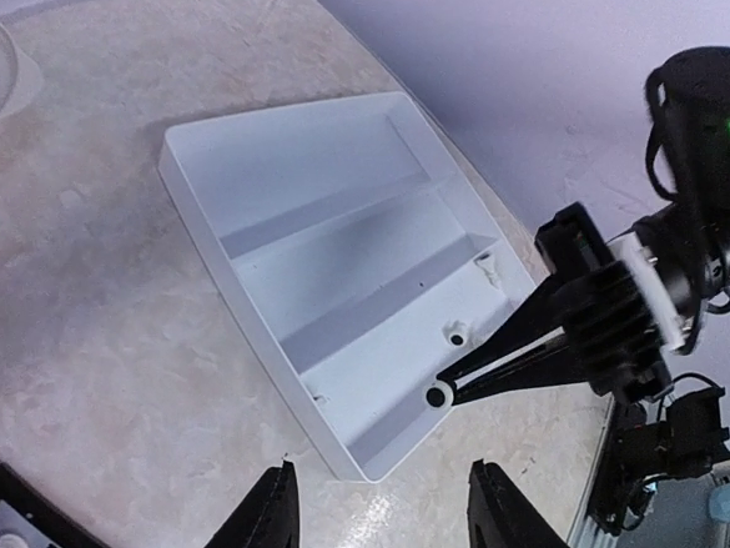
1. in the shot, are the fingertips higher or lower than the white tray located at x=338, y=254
lower
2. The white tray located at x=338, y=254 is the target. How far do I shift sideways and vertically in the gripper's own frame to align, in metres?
0.030 metres to the left, 0.055 metres down
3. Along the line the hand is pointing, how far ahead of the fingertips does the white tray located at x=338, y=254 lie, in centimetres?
approx. 25.2 centimetres
